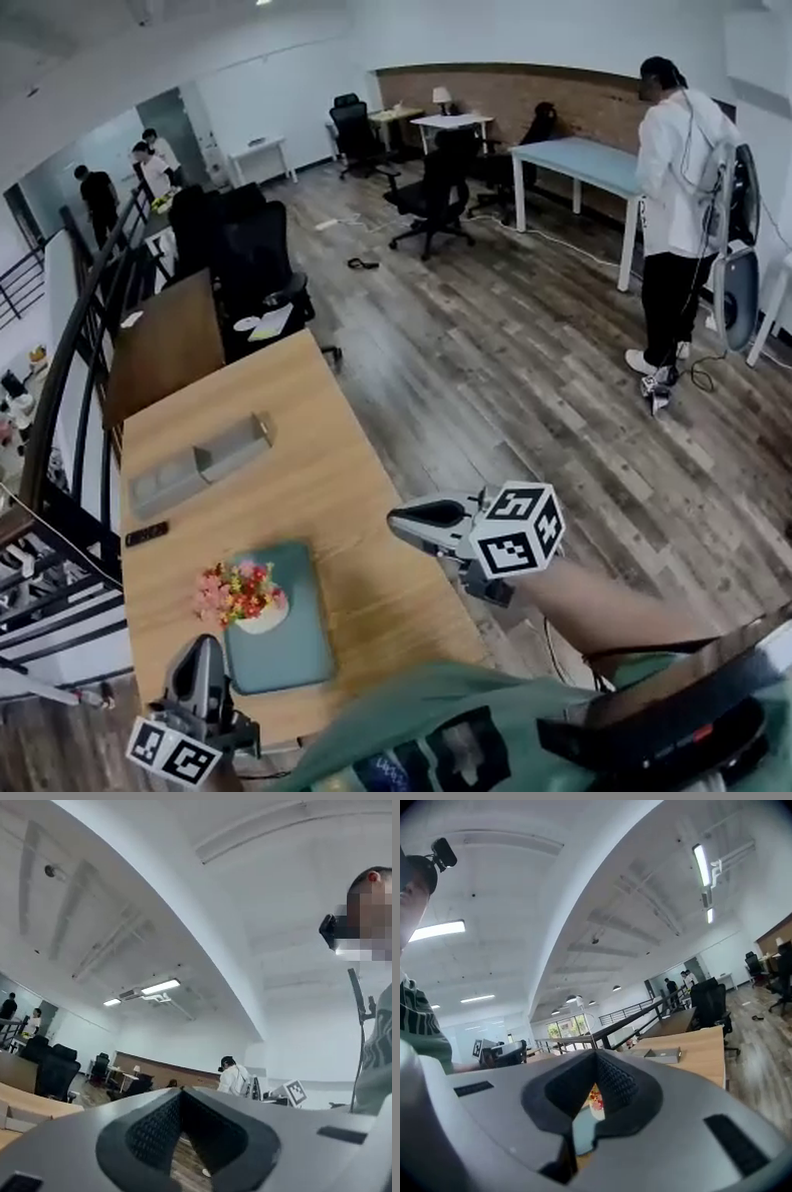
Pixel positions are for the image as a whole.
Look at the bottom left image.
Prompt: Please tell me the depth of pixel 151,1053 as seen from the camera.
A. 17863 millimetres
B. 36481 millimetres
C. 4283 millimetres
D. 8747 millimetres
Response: C

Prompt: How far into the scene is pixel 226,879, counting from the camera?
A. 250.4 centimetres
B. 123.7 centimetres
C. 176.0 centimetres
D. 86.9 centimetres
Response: C

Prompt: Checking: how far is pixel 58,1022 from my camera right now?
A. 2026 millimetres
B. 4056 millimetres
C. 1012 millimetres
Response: B

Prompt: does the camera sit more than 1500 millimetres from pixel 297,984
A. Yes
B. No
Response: A

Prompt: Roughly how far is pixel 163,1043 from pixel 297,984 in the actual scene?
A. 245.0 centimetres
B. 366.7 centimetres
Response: B

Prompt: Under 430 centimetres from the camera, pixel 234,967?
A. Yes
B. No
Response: A

